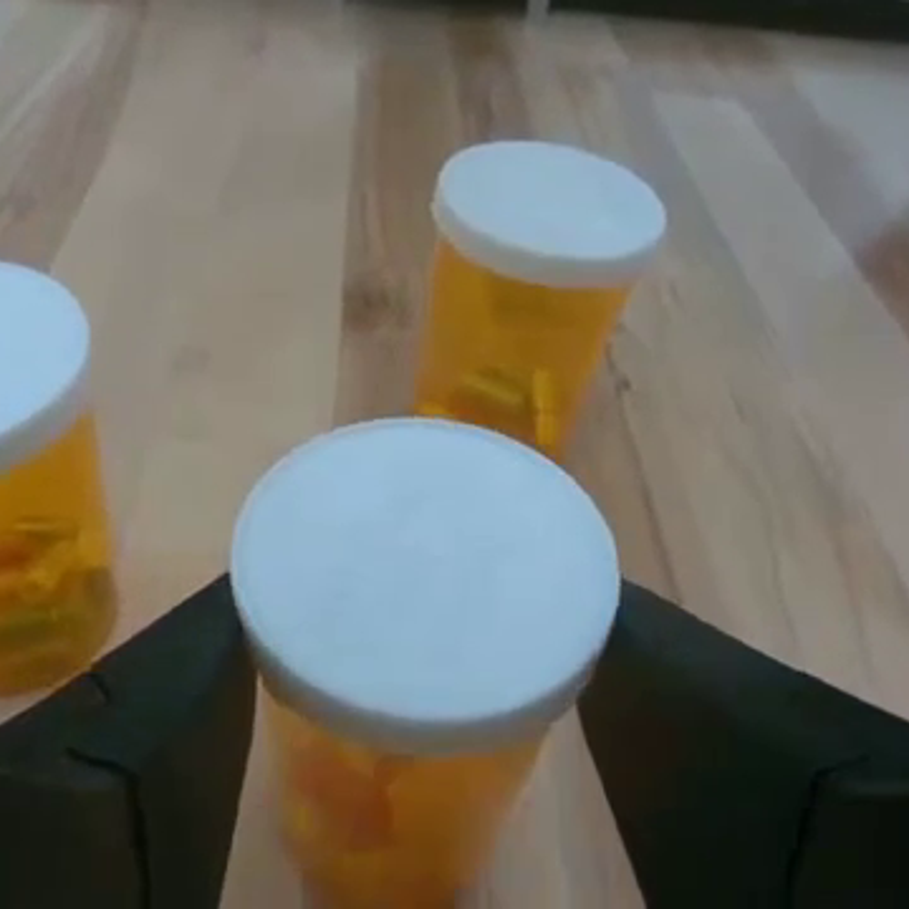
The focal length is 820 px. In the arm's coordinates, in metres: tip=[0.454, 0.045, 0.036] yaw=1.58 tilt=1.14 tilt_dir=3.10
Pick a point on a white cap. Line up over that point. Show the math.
White cap: at (425, 566)
Going straight down, the gripper lands at: (415, 599)
Offset right in the image ≈ -0.001 m
Offset up in the image ≈ -0.006 m, ignoring height (the point only appears above the landing spot because of the viewpoint)
Image right, in the arm's axes = (cos(yaw), sin(yaw)) = (cos(1.58), sin(1.58)) = (-0.009, 1.000)
Image up, in the arm's axes = (-sin(yaw), cos(yaw)) = (-1.000, -0.009)
Move = offset right · image right + offset up · image up = -0.001 · (-0.009, 1.000) + (-0.006) · (-1.000, -0.009) = (0.006, -0.001) m
Target = tip + move = (0.454, 0.045) + (0.006, -0.001) = (0.460, 0.044) m
Length of the move = √(0.006² + (-0.001)²) = 0.006 m
Already lined up (within 0.02 m)? 0.006 < 0.02, so yes
